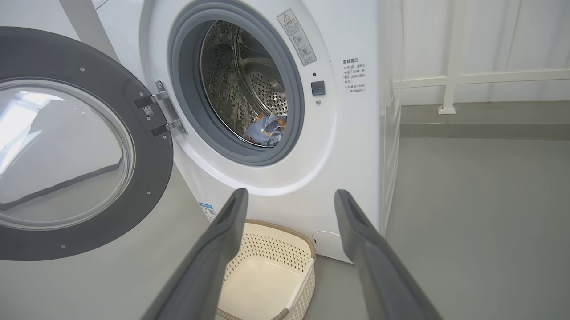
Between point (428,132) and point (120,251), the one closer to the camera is point (120,251).
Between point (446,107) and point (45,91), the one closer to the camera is point (45,91).
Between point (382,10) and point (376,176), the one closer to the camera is point (382,10).
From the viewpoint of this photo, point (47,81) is 393 mm away.
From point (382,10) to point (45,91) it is 588 mm.
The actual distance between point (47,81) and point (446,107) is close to 1439 mm.
